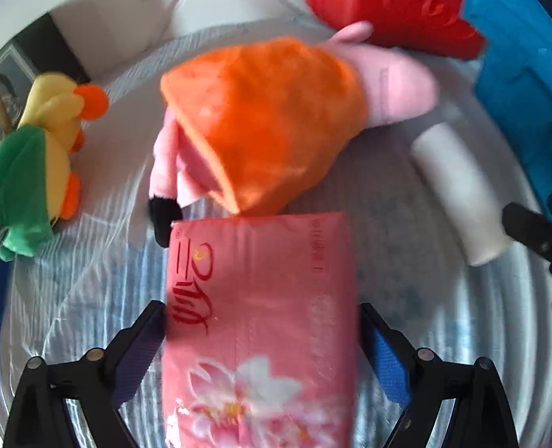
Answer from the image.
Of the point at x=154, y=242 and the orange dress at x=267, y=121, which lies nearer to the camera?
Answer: the orange dress at x=267, y=121
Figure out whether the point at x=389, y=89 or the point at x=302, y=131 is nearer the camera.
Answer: the point at x=302, y=131
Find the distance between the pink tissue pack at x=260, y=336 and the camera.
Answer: about 82 mm
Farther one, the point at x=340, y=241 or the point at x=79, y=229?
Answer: the point at x=79, y=229
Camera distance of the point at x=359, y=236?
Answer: about 147 mm
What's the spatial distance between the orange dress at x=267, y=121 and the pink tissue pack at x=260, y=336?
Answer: about 81 mm
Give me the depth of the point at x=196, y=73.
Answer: about 91 mm
